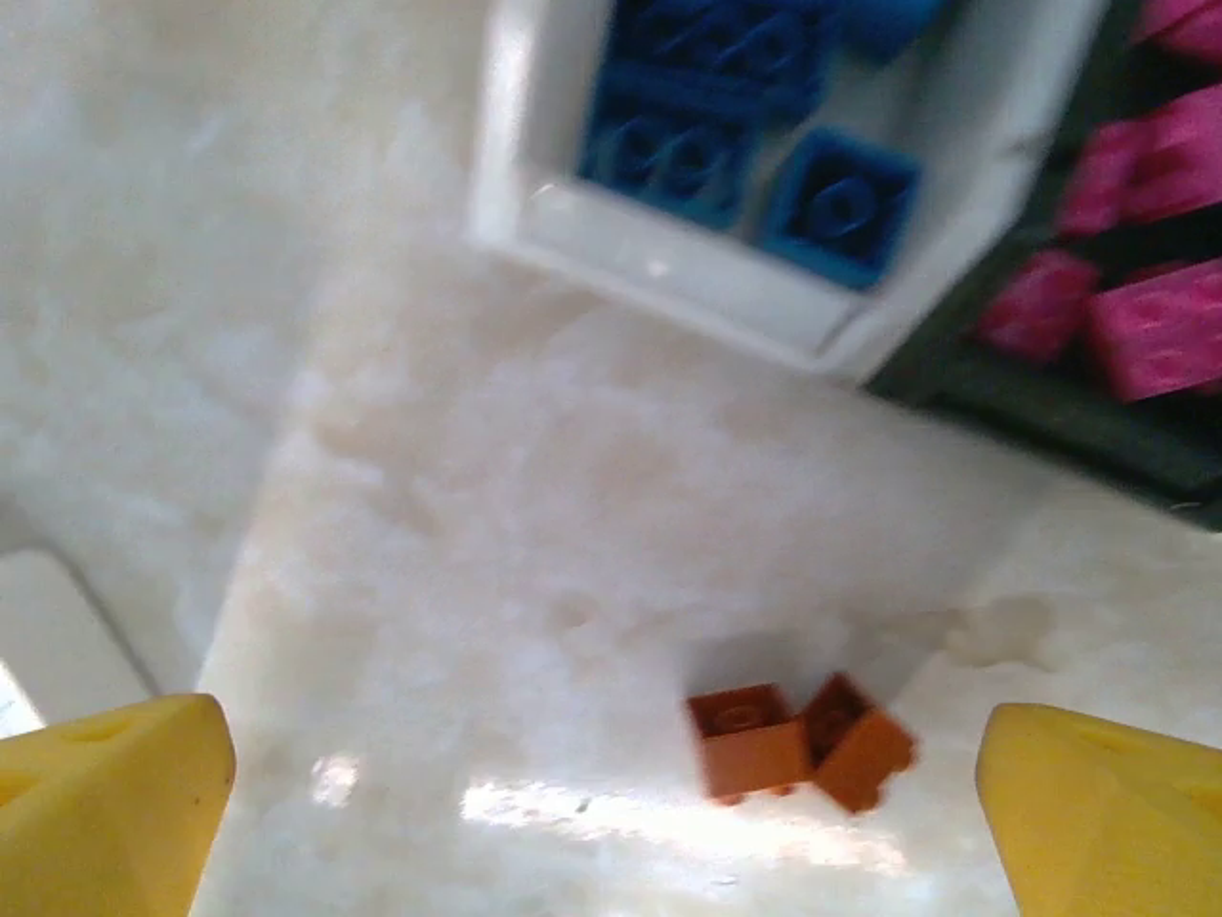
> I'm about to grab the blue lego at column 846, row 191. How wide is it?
3.5 cm
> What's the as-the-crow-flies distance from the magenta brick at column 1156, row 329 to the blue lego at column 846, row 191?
9.3 cm
